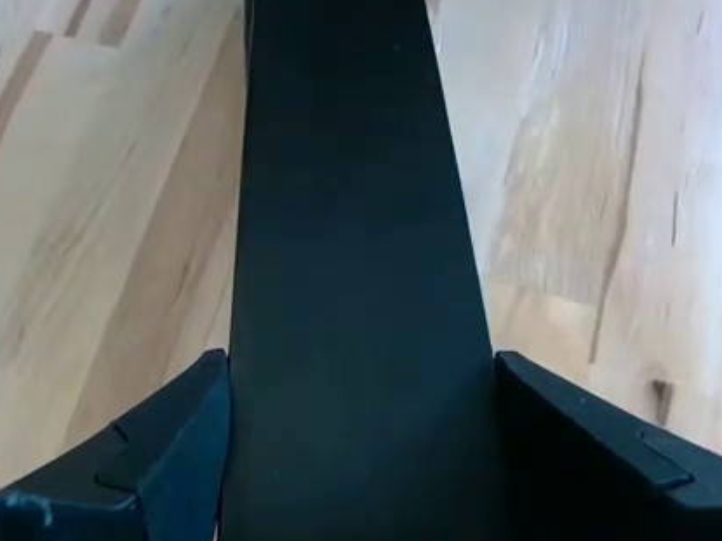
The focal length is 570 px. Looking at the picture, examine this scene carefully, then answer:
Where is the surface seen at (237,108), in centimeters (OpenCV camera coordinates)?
(-5.1, -6.7, 23.2)

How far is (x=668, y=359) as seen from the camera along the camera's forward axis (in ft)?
0.681

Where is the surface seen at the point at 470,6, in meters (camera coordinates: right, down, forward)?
(0.046, -0.113, 0.249)

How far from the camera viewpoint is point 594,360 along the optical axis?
20.6cm

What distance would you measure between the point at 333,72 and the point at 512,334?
11.9cm

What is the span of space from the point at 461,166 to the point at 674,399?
0.112 meters

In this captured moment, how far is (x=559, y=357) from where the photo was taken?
0.677ft

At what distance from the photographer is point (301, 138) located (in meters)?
0.121

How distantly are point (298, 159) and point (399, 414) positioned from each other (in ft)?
0.186

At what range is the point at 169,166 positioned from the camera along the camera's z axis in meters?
0.224

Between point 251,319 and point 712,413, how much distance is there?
0.178 metres

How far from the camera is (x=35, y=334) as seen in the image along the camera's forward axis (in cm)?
20.2

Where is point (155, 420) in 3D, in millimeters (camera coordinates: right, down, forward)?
(-27, 20, 72)

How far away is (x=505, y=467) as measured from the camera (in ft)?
0.294

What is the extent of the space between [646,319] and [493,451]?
0.146 metres

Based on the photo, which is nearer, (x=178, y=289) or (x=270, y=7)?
(x=270, y=7)

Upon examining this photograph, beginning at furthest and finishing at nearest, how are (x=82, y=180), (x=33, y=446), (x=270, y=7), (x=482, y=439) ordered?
(x=82, y=180)
(x=33, y=446)
(x=270, y=7)
(x=482, y=439)

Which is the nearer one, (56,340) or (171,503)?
(171,503)

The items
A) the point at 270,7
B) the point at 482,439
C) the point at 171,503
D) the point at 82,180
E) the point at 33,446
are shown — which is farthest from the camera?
the point at 82,180

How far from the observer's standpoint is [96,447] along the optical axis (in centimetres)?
6.4

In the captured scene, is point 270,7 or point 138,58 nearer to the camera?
point 270,7

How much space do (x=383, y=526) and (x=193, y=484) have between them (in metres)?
0.028

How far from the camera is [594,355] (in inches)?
8.15
